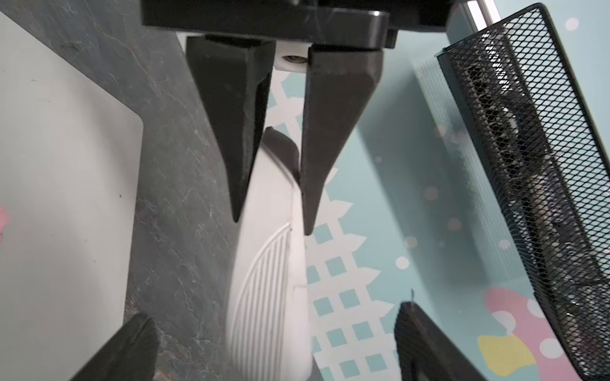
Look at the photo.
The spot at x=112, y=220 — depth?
24.5 cm

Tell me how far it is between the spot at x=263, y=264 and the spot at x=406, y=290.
55.1 cm

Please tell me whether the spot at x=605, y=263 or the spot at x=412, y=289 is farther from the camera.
The spot at x=412, y=289

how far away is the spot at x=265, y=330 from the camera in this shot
9.1 cm

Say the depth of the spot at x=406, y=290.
59.6 cm

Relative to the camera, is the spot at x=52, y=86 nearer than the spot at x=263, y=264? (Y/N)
N

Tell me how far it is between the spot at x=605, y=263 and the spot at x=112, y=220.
48.9 cm

